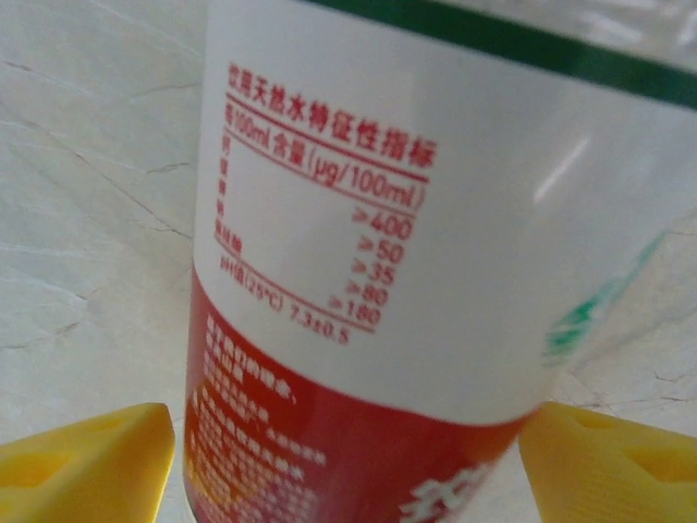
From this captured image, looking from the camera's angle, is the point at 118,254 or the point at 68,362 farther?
the point at 68,362

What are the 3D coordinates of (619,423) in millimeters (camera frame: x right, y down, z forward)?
(50, 29, 77)

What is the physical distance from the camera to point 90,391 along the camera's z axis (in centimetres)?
14.6

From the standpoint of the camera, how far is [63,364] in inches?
5.52

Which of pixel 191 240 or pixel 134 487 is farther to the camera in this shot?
pixel 191 240

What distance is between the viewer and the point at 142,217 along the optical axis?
10.9 cm

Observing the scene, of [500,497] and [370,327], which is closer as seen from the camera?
[370,327]

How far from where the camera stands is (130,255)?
0.379 feet

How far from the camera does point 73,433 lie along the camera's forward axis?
74 mm

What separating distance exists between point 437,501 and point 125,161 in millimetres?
97

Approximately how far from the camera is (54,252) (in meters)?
0.117

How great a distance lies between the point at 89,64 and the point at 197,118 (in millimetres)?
24

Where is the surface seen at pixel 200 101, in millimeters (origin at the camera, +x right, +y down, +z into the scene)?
(-31, -35, 93)

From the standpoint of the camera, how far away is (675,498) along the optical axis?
0.178 ft

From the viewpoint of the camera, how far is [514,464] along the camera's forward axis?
0.498 feet

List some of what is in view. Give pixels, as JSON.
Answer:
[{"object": "red-and-white label", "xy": [359, 274]}]

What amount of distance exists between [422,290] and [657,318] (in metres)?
0.104
